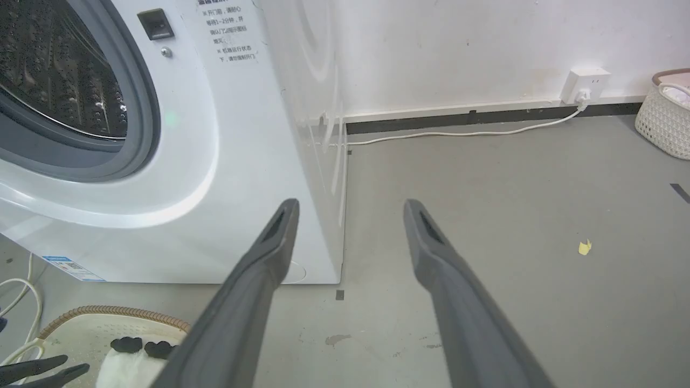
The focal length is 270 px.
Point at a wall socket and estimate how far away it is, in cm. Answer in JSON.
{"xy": [585, 83], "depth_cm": 69.4}
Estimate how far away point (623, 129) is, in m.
0.729
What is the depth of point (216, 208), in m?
0.351
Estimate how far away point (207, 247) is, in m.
0.430
